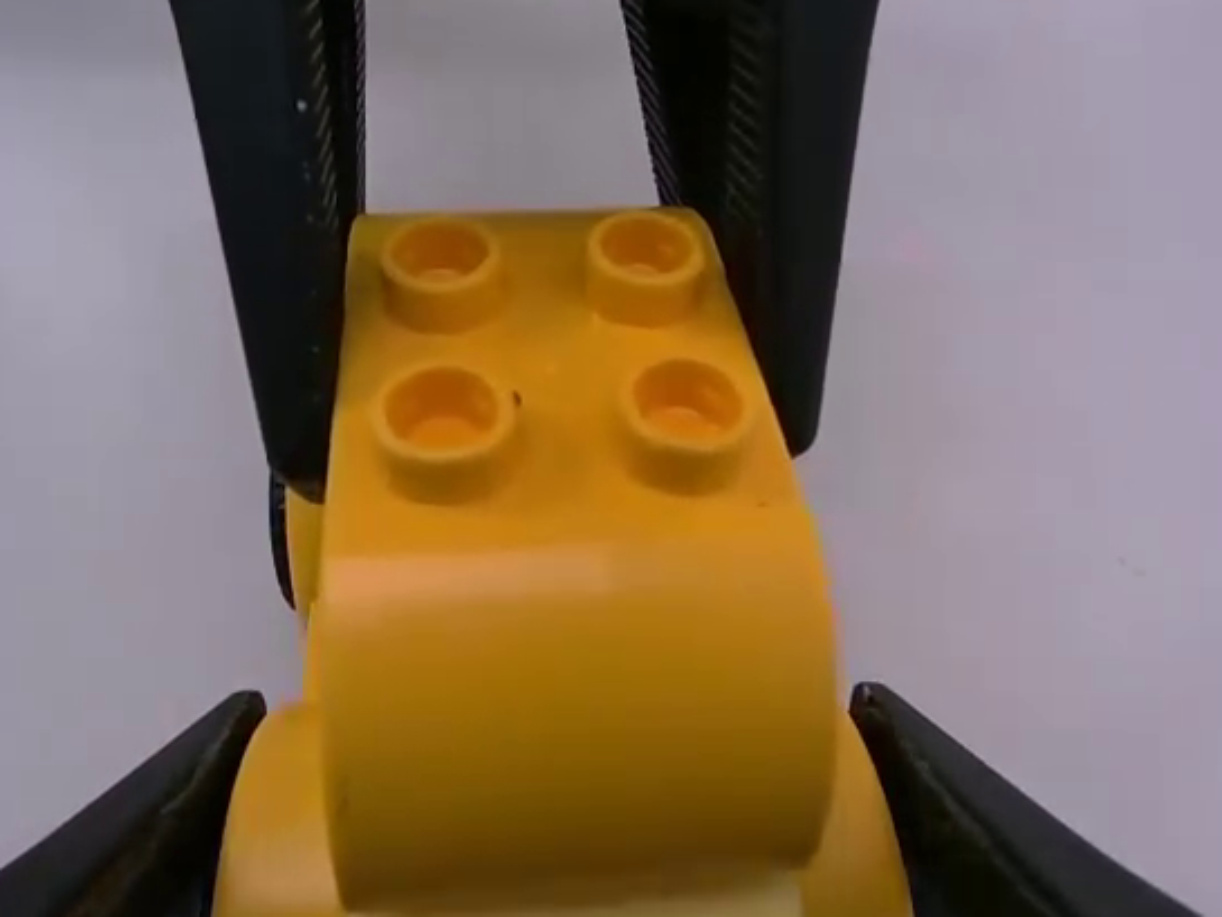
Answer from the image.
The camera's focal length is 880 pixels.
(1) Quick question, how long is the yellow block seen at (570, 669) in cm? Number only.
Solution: 5.6
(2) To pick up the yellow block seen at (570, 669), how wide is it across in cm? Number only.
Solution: 3.4
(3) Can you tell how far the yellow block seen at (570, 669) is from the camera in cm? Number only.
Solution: 5.7
